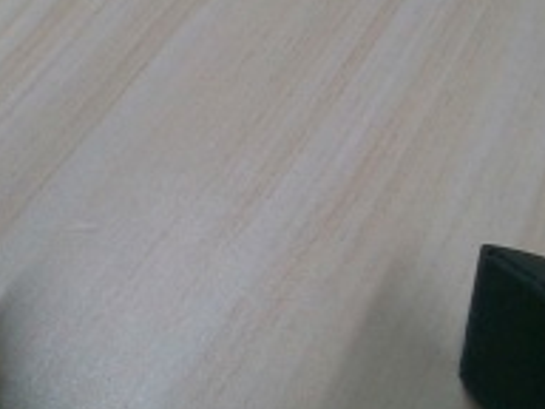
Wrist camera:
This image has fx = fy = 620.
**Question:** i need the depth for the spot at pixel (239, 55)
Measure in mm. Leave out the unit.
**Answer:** 142

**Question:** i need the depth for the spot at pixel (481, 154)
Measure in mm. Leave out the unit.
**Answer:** 137

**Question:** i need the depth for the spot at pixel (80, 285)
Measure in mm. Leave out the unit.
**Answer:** 107

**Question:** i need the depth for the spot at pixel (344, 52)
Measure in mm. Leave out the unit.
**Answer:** 147

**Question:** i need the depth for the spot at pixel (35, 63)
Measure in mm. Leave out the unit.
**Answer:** 132

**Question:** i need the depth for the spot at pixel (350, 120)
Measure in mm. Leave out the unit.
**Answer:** 137

